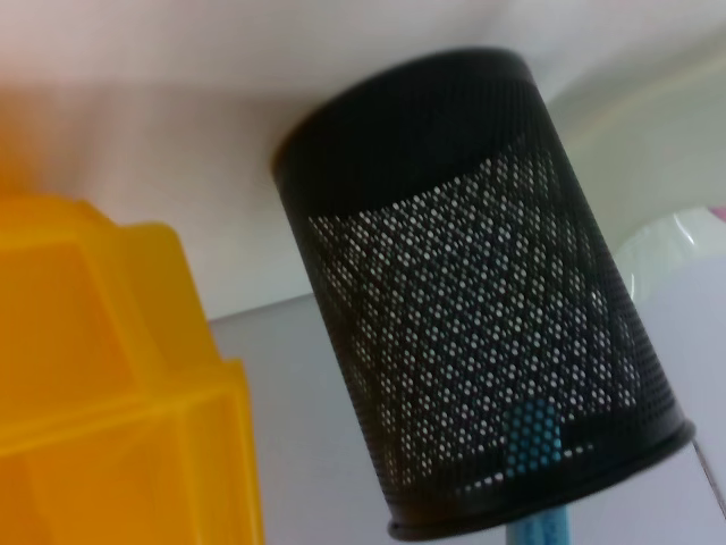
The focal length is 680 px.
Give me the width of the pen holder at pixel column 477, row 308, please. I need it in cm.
Maybe 7.5 cm.
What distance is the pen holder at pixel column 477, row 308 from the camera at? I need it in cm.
Roughly 15.7 cm from the viewpoint.
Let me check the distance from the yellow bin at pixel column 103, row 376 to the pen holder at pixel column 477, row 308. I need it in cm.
Looks like 8.2 cm.
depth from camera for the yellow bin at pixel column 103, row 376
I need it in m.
Somewhere near 0.111 m.
